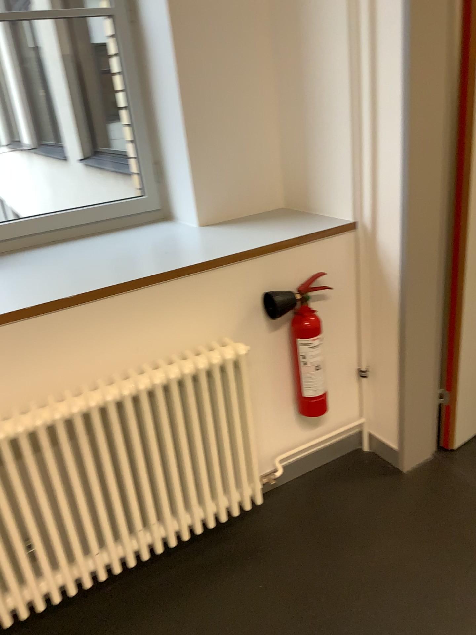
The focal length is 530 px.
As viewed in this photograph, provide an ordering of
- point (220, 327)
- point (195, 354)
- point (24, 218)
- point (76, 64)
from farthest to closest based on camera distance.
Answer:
point (76, 64) → point (24, 218) → point (220, 327) → point (195, 354)

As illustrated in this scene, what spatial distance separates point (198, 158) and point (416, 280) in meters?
0.92

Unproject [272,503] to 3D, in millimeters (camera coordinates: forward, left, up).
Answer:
(1957, -133, -717)

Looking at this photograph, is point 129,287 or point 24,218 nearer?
point 129,287

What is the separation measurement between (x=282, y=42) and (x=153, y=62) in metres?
0.51

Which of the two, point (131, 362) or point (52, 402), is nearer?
point (52, 402)

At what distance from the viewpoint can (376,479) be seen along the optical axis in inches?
80.0

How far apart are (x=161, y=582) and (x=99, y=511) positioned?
1.10ft

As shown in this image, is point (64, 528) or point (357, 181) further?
point (357, 181)

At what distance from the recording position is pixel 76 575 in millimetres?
1576

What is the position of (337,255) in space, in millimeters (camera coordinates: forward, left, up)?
(1888, -360, 197)

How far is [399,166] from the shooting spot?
1675 mm

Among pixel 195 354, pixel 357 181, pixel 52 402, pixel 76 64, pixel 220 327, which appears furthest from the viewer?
pixel 76 64

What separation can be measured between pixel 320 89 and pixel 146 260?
886 mm

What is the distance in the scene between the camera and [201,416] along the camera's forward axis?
1635mm

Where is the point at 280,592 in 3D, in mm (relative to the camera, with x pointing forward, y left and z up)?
(1609, -132, -862)

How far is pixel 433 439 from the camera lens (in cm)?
209

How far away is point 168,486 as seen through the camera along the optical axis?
165cm

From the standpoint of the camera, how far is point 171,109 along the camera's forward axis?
2.07m

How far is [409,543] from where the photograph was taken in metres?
1.73

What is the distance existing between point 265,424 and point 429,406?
0.63 meters

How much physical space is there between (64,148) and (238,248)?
3.61 meters

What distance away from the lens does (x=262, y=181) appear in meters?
2.18
